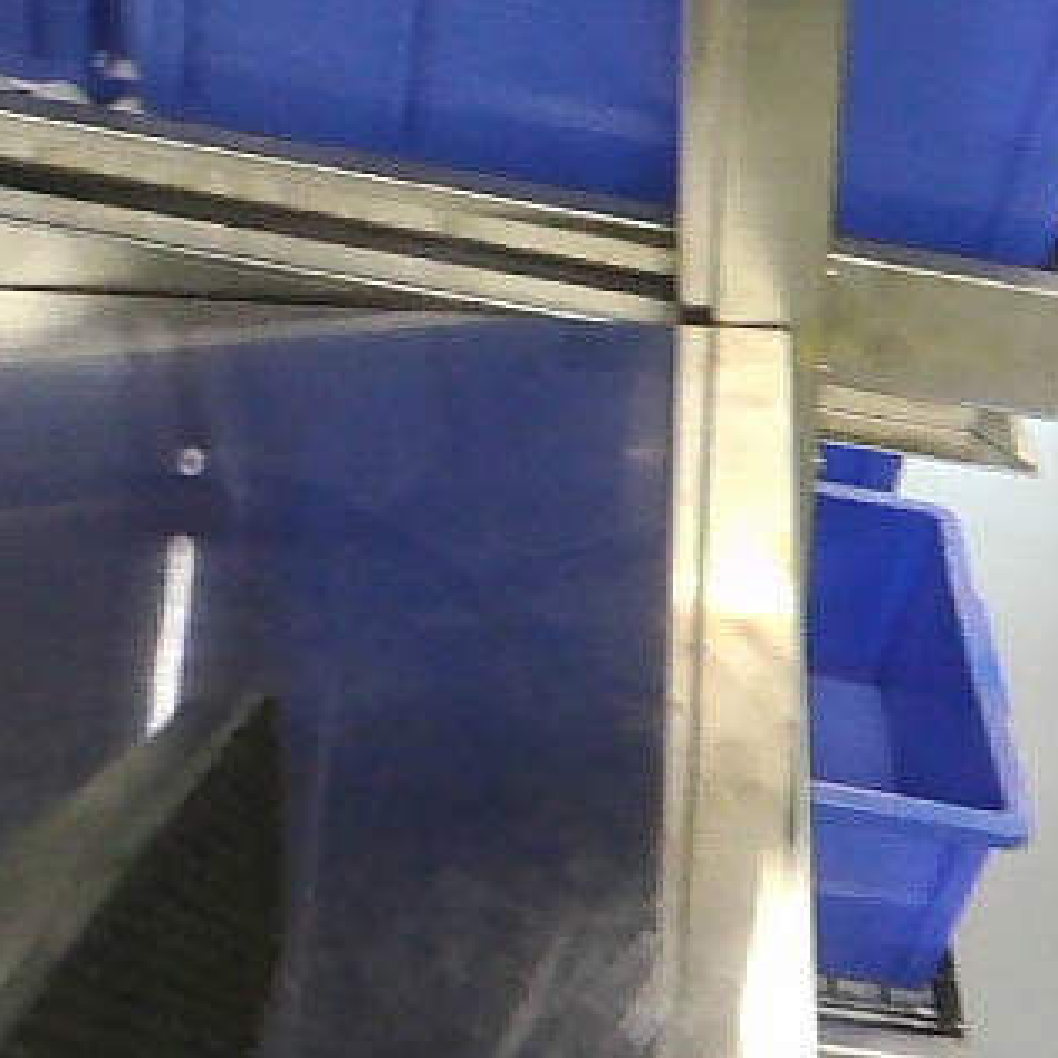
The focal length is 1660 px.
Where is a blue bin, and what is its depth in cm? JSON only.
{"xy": [895, 801], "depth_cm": 113.9}
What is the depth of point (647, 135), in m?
0.779
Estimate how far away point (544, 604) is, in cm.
54.7
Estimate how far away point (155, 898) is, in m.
0.095
